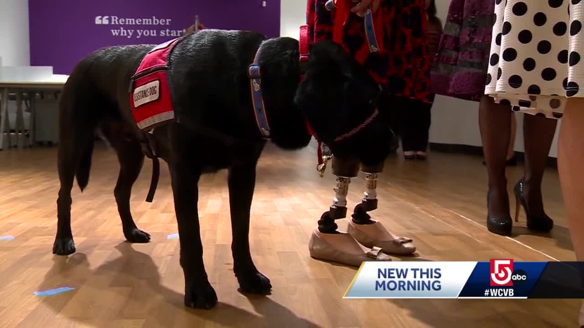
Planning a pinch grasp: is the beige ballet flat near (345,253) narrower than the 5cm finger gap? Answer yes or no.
no
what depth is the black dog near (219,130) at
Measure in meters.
about 1.559m
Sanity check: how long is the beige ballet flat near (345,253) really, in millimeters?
about 236mm
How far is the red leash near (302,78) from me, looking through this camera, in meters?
about 1.480m
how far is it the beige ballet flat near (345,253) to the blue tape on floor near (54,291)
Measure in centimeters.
about 77.2cm
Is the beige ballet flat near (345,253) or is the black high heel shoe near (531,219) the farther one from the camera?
the black high heel shoe
